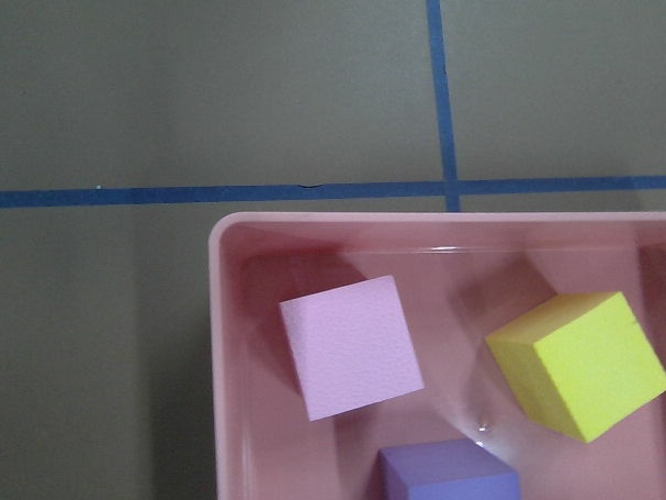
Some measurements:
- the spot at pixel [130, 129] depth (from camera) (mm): 318
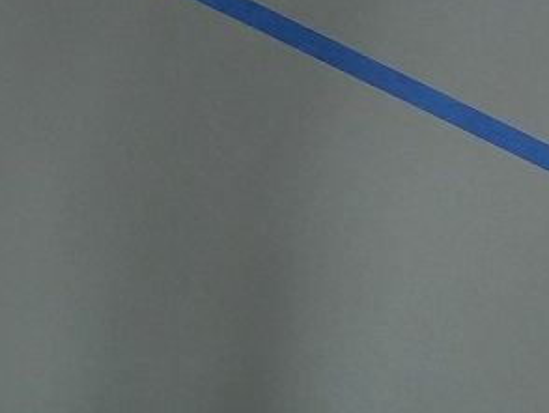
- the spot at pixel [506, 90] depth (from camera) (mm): 349
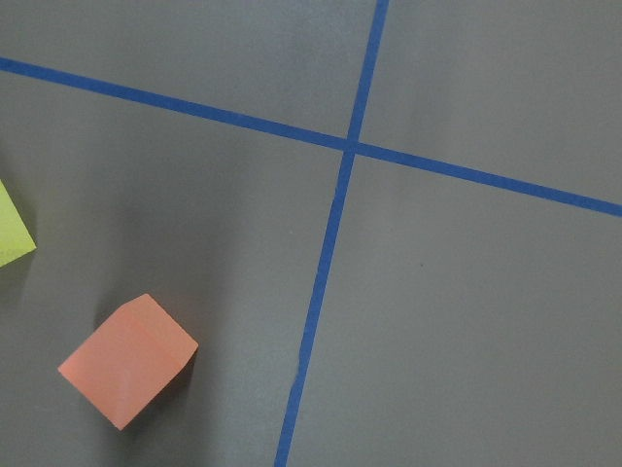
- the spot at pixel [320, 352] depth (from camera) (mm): 383
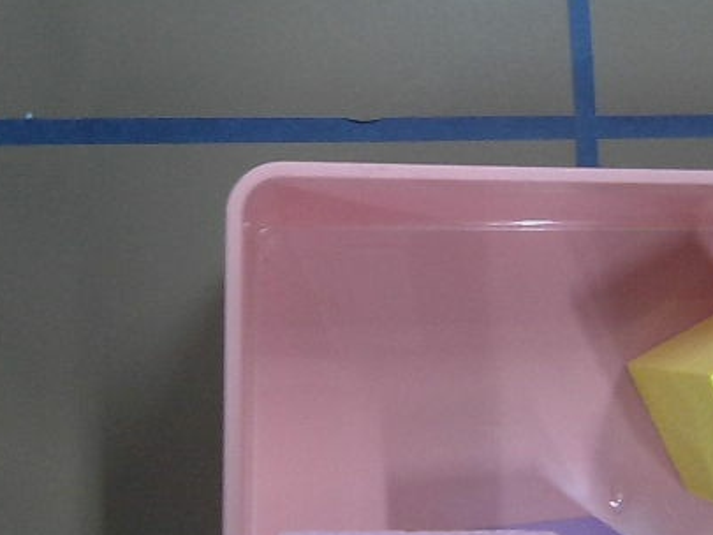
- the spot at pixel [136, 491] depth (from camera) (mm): 321
